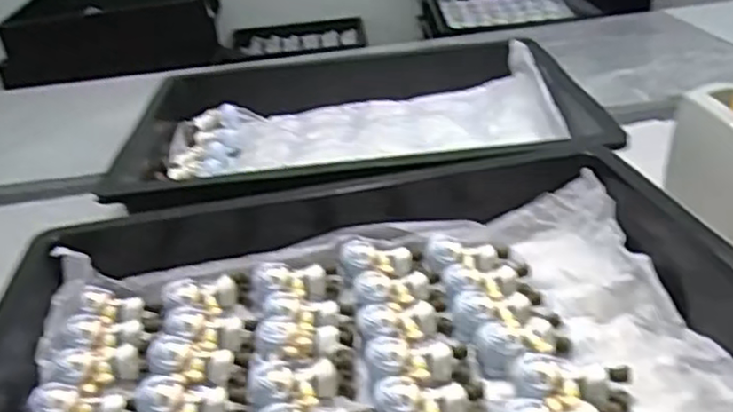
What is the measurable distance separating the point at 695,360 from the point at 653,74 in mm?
624

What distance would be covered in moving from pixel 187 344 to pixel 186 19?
1.93 metres

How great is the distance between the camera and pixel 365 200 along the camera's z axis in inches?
23.59

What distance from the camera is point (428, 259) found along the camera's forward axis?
0.52 m

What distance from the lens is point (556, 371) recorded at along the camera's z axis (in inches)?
15.23

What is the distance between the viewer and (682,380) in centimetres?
40.3

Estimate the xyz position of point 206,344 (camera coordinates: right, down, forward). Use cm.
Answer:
(-10.5, 9.1, 45.1)

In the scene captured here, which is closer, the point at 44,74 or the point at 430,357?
the point at 430,357

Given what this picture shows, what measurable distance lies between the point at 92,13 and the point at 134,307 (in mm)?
1844

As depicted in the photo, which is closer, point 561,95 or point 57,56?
point 561,95

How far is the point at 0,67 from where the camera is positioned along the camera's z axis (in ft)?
6.32

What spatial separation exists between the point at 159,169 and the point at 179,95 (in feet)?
0.42

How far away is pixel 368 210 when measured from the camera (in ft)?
1.97

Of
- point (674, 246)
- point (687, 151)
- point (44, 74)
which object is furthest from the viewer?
point (44, 74)

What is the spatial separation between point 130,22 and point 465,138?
171.2 centimetres

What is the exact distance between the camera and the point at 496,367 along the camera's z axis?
0.42 meters

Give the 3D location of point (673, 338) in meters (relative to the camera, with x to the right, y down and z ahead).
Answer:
(0.194, 0.084, 0.435)

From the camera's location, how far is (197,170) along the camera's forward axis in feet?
2.23

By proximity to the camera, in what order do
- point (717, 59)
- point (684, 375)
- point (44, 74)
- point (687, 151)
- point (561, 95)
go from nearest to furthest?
point (684, 375), point (687, 151), point (561, 95), point (717, 59), point (44, 74)

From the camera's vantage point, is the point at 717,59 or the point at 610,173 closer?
the point at 610,173

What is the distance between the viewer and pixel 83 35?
208.6cm

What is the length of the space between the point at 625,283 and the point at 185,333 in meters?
0.30

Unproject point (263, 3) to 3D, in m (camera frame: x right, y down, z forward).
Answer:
(-0.335, -0.658, 2.225)
